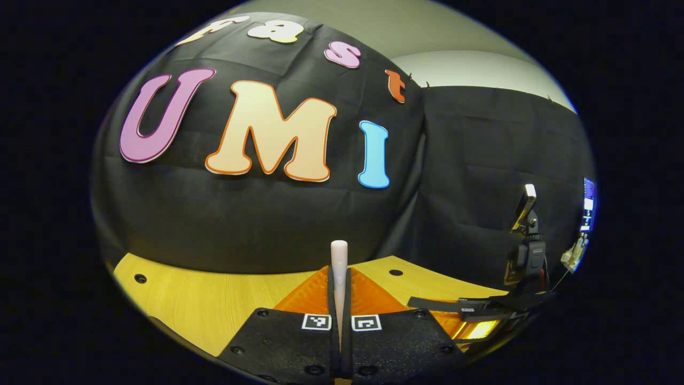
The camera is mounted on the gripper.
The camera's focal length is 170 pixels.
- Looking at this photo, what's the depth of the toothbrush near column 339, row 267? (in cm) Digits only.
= 12.3
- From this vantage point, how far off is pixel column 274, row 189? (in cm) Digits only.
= 42.2
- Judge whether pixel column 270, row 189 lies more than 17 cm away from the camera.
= yes
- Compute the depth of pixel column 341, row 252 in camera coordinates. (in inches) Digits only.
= 4.9
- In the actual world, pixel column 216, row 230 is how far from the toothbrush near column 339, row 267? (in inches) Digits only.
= 15.1
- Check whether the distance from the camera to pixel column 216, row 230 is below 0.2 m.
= no
